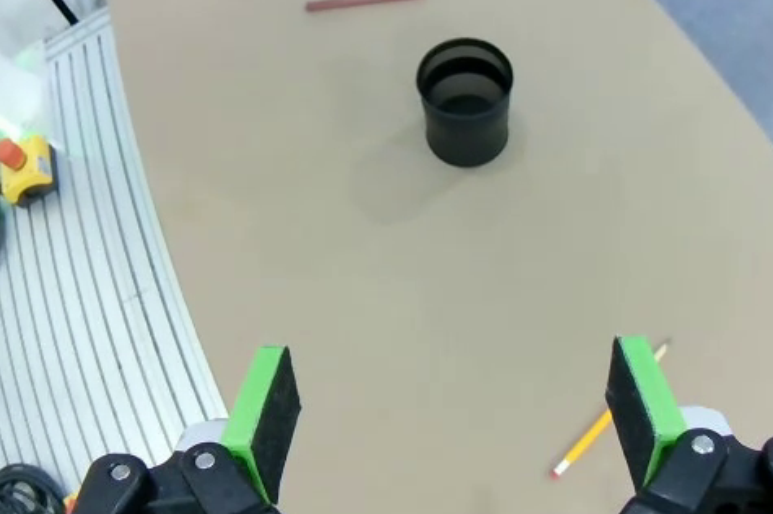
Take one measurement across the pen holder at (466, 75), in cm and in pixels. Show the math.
Real span ≈ 12.0 cm
Edges: (464, 38), (464, 166)
Apparent span = 166 - 38 = 128 px
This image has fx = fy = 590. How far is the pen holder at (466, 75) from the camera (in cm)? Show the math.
Distance = focal length · real span / apparent span = 590 · 12.0 / 128 = 55.3 cm
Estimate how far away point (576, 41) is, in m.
0.623
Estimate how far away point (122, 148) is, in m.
0.761
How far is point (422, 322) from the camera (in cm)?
51.5
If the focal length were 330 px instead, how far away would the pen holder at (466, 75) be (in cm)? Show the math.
Distance = focal length · real span / apparent span = 330 · 12.0 / 128 = 30.9 cm
